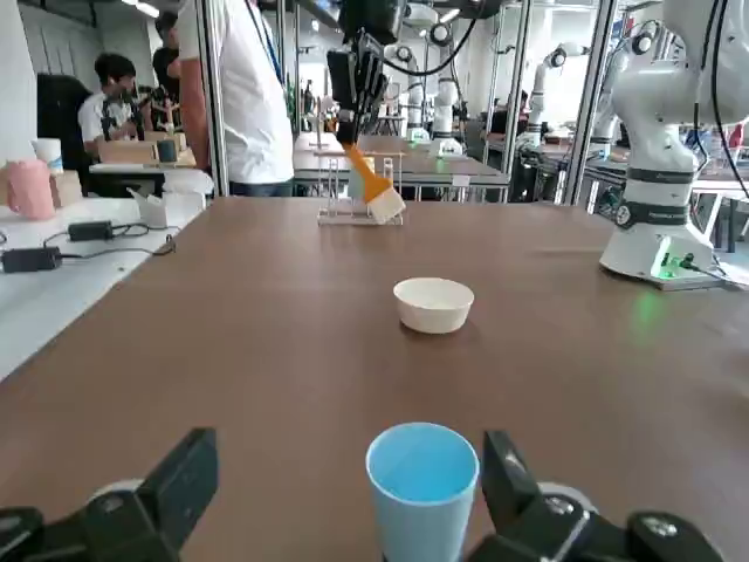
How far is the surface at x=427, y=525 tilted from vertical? 10 deg
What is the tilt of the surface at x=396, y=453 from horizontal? 75 deg
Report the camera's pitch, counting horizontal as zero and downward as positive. 22 deg
